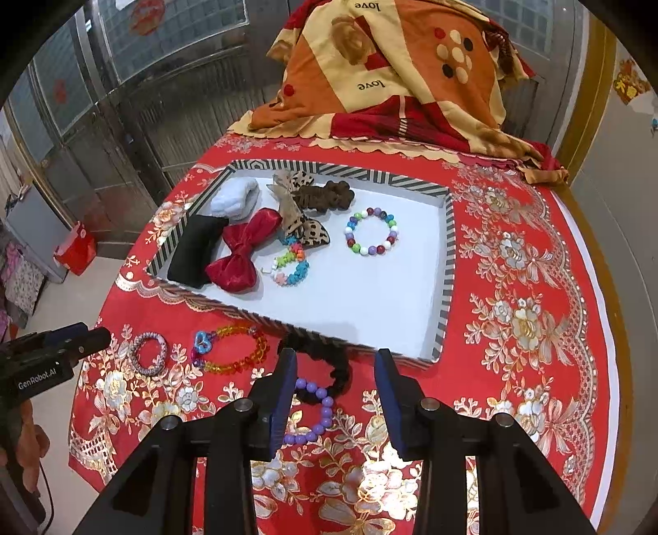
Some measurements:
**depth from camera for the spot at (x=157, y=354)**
Its depth is about 23 cm.

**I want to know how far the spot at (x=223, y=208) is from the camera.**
It's 28 cm away.

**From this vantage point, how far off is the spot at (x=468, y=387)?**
The spot at (x=468, y=387) sits about 20 cm away.

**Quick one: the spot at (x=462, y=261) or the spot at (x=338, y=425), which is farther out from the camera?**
The spot at (x=462, y=261).

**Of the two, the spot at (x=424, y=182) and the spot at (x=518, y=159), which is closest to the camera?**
The spot at (x=424, y=182), by the look of it.

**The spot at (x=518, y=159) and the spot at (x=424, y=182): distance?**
They're about 32 cm apart.

